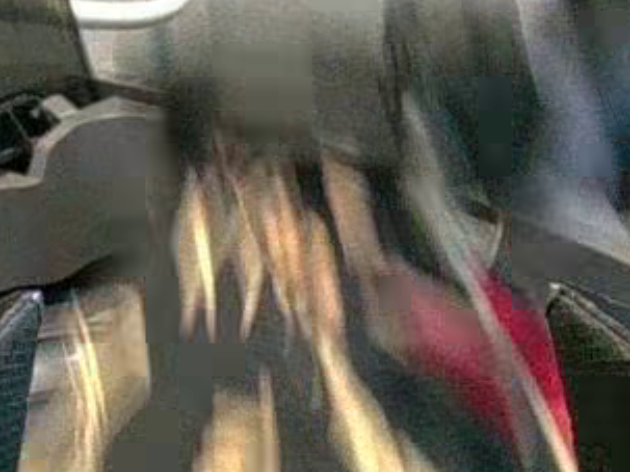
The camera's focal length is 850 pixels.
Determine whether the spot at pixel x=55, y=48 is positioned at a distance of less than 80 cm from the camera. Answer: Yep
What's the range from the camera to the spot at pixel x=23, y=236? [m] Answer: 0.450 m
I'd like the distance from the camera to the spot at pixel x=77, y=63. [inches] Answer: 19.3 in
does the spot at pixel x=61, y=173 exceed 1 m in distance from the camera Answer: Nope
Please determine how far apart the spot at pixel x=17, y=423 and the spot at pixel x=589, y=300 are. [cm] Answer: 7.0 cm
